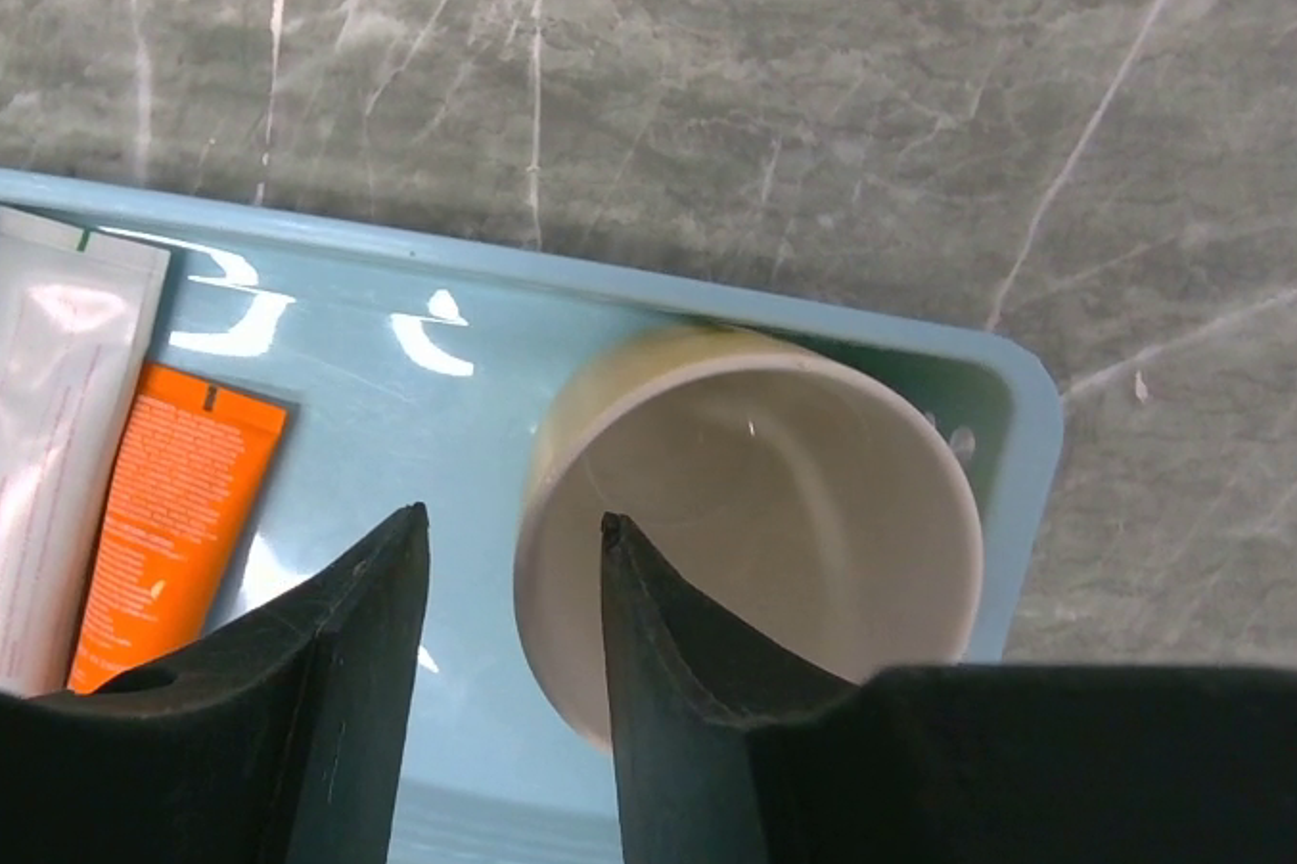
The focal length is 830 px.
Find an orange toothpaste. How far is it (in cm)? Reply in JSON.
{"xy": [184, 522], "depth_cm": 23.1}
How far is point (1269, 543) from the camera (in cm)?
24.7
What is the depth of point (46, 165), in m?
0.231
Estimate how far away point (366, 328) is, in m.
0.235
